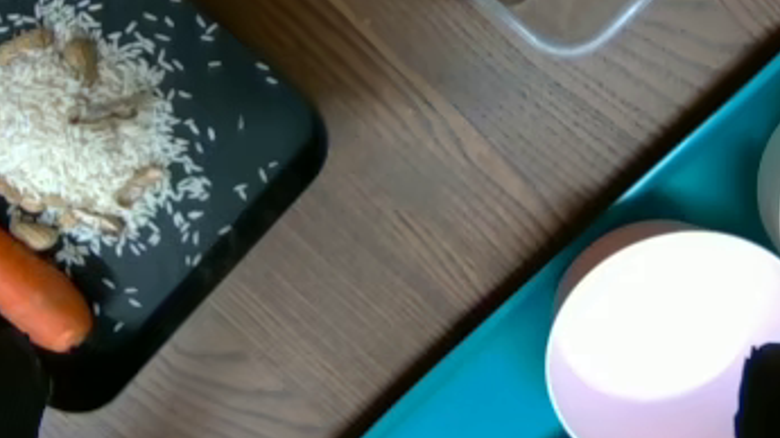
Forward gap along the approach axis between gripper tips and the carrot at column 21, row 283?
About 19.1 cm
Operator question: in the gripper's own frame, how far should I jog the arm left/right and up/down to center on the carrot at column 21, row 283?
16.8 cm left / 14.2 cm down
